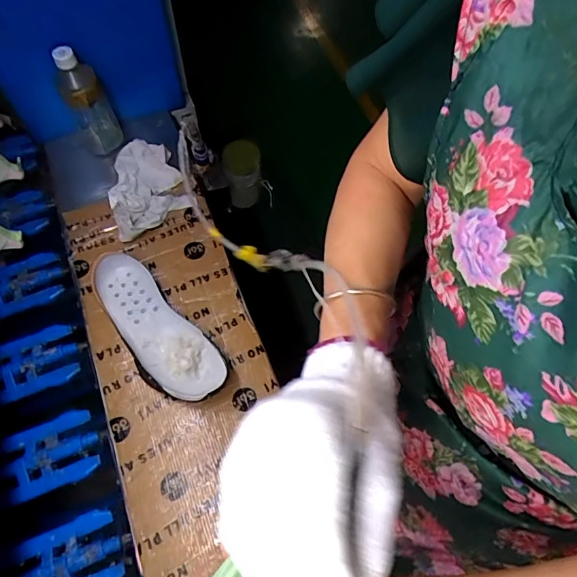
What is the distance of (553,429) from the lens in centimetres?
20.8

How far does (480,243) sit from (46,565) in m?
0.63

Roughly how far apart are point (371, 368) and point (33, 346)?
1.889ft

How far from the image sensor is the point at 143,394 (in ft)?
2.00

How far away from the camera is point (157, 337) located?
2.042ft

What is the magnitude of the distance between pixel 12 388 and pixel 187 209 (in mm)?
369

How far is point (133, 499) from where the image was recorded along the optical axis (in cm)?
55.4

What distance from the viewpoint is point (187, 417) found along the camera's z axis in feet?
1.97

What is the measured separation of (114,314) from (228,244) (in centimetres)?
23.4

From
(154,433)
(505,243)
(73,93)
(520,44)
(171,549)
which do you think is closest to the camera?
(520,44)

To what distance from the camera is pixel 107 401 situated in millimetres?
602

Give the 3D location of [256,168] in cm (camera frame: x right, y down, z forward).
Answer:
(-6.2, -22.9, 84.3)

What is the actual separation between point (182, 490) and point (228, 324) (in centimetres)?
23.1

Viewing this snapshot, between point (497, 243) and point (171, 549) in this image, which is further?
point (171, 549)

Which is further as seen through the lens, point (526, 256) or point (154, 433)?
point (154, 433)

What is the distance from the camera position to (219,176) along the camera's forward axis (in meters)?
0.81

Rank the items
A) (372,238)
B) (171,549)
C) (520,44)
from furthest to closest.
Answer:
(171,549) > (372,238) > (520,44)

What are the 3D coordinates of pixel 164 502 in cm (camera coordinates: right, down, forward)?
(-15.6, 26.8, 55.3)

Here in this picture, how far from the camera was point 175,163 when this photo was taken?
75.7 cm

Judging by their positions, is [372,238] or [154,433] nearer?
[372,238]

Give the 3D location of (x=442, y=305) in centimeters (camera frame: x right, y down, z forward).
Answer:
(9.1, 1.0, 26.0)

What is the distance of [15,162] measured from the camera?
0.74 m

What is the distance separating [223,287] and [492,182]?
52.6cm
